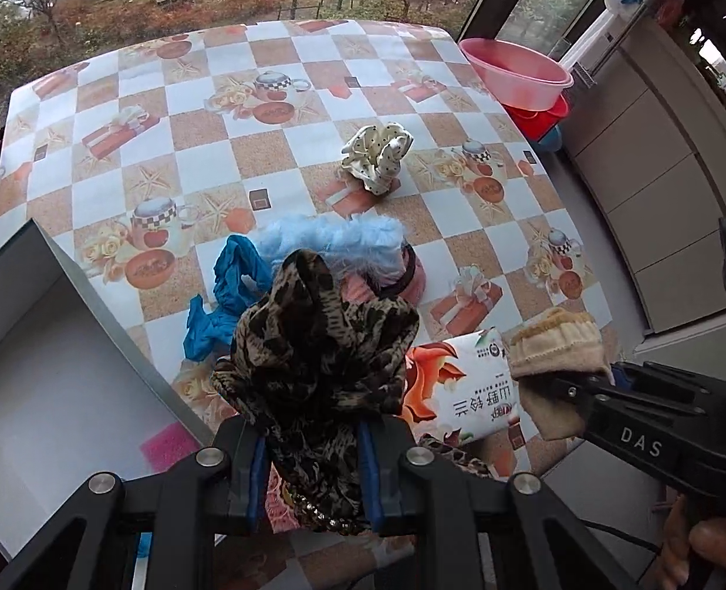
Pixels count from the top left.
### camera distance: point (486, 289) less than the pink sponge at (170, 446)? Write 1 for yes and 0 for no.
0

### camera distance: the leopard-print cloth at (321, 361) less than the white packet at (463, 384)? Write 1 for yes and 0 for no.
1

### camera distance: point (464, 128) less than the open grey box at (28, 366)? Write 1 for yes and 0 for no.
0

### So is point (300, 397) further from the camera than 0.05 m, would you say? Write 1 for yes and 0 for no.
1

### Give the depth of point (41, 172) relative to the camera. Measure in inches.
roughly 11.3 in

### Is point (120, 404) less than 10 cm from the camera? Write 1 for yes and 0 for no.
0

